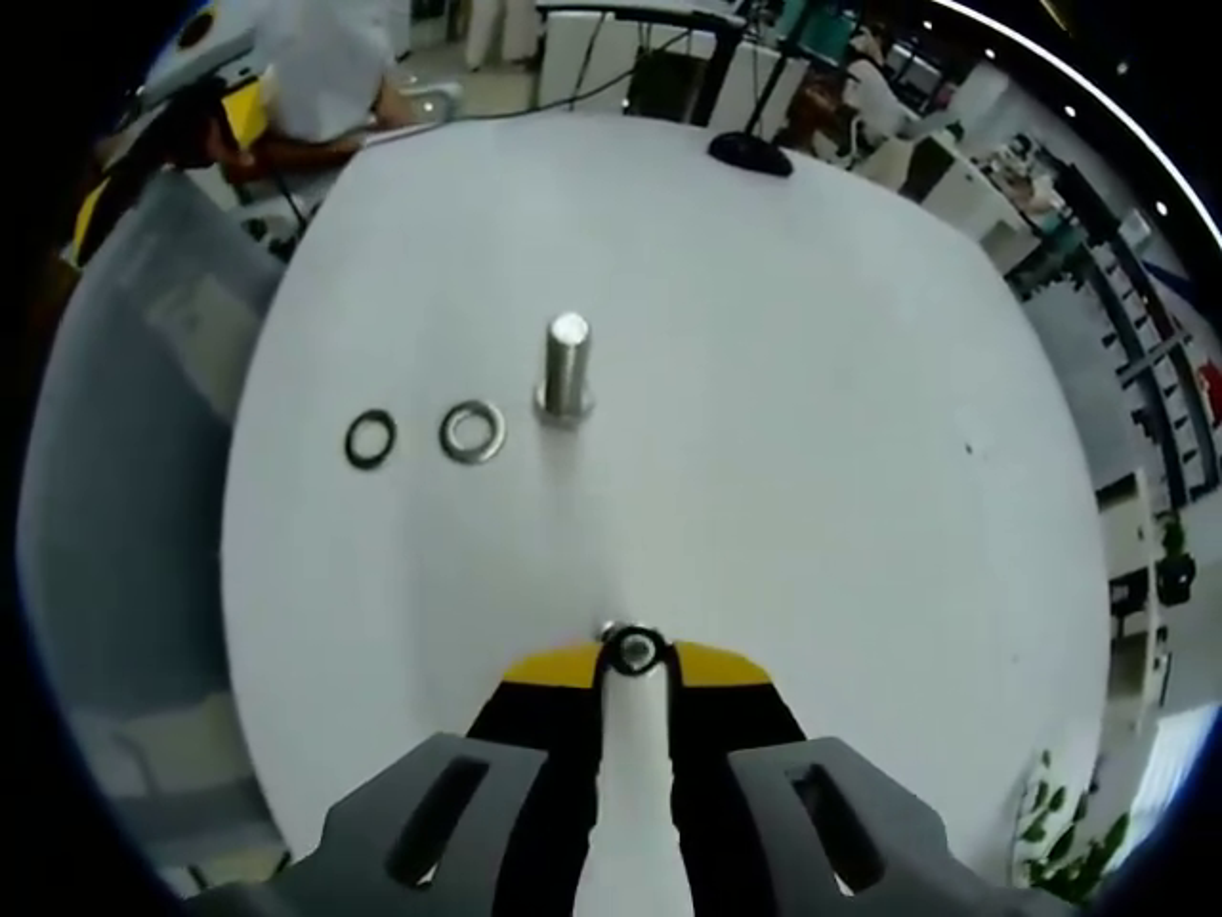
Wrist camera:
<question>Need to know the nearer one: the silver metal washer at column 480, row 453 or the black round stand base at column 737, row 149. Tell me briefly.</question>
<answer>The silver metal washer is closer.</answer>
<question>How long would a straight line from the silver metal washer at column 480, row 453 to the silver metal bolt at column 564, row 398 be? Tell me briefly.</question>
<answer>Close to 5.2 cm.</answer>
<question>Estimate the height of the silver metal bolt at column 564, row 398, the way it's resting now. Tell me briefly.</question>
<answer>Its top is 6.6 cm up.</answer>
